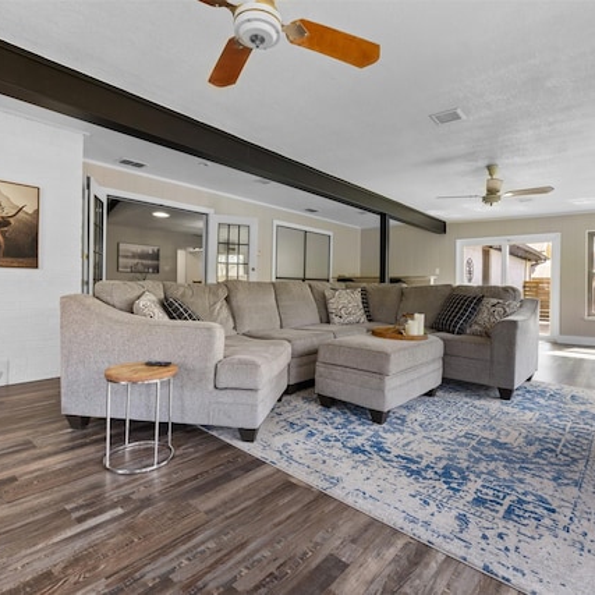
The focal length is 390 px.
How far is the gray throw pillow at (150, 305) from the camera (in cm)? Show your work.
Edges: (132, 312), (166, 312)
Actual span ~ 23.0 cm
Apparent span = 166 - 132 = 34 px
Distance = focal length * actual span / apparent span = 390 * 23.0 / 34 = 263.8 cm
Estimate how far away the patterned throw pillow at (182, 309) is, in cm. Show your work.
Edges: (164, 296), (194, 321)
Actual span ~ 29.3 cm
Apparent span = sqrt((194 - 164)**2 + (321 - 296)**2) = 39 px
Distance = focal length * actual span / apparent span = 390 * 29.3 / 39 = 293.0 cm
